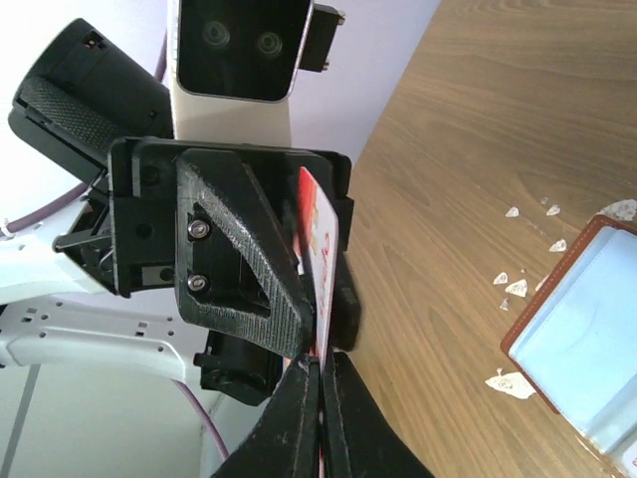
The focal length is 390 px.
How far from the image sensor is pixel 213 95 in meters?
0.143

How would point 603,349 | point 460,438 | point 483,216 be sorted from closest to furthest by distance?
1. point 603,349
2. point 460,438
3. point 483,216

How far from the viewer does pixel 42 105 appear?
0.593 ft

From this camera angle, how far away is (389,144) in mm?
529

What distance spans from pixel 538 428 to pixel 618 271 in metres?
0.099

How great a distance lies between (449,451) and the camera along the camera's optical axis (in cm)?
27.2

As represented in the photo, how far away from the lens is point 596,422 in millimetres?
187

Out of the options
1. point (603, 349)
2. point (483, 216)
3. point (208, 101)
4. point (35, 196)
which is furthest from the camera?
point (35, 196)

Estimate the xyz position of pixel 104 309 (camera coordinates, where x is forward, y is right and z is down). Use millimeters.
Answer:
(404, -226, 72)

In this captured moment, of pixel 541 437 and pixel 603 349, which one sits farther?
pixel 541 437

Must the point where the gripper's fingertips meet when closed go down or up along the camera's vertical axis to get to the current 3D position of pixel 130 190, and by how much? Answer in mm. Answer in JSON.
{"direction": "up", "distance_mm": 51}

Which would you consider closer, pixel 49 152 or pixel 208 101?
pixel 208 101

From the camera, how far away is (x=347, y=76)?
1.980ft

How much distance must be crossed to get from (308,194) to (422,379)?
0.258m

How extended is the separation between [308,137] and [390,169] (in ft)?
0.632

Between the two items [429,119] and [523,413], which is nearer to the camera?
[523,413]

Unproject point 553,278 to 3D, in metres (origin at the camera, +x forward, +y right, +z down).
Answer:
(0.237, 0.143, 0.023)

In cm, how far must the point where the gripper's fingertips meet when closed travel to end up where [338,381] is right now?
2.1

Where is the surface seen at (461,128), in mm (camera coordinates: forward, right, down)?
(391, 142, -113)

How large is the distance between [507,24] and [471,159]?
146 mm

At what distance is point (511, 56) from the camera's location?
357 millimetres

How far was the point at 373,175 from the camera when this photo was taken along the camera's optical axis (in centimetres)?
54.4

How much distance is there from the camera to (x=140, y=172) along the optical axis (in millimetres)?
134

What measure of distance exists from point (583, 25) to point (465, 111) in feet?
0.390

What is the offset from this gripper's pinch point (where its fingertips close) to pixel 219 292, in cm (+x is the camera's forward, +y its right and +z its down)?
(4.6, -3.7, -1.4)

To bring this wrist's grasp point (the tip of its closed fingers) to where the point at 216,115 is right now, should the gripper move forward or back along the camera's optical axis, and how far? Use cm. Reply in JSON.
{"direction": "forward", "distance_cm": 5.4}

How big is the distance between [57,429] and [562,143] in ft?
3.631
